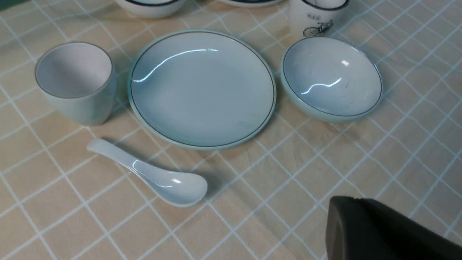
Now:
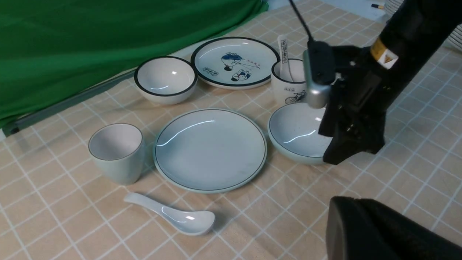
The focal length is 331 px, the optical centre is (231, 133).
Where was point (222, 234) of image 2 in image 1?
[213, 202]
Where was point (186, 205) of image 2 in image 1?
[170, 161]
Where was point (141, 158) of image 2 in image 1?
[111, 93]
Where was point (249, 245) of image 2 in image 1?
[247, 219]
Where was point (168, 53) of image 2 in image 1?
out of view
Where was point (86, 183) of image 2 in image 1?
[37, 119]
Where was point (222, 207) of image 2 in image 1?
[214, 168]
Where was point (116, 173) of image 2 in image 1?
[76, 112]
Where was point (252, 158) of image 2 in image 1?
[257, 106]
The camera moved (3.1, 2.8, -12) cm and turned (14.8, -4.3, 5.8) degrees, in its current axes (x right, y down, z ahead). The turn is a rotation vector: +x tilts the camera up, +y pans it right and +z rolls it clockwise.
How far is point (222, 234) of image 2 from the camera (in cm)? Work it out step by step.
In image 1: (213, 202)
Lens distortion: small
Without the rotation = (213, 202) rotated by (-14.8, 4.3, -5.8) degrees = (250, 299)
Disparity in y = 299 − 234 = 65 px
Pixels from centre = 299 − 133 = 166 px
Depth = (focal length × move down − pixels from centre × move ahead) / disparity = (331 × 2.8 − 166 × (-12)) / 65 = (926.8 − (-1992)) / 65 = 2918.8 / 65 = 44.9 cm
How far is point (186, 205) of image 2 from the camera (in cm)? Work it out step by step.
In image 1: (170, 161)
Lens distortion: small
Without the rotation = (170, 161) rotated by (-14.8, 4.3, -5.8) degrees = (200, 255)
Disparity in y = 255 − 205 = 50 px
Pixels from centre = 255 − 133 = 122 px
Depth = (focal length × move down − pixels from centre × move ahead) / disparity = (331 × 2.8 − 122 × (-12)) / 50 = (926.8 − (-1464)) / 50 = 2390.8 / 50 = 47.8 cm
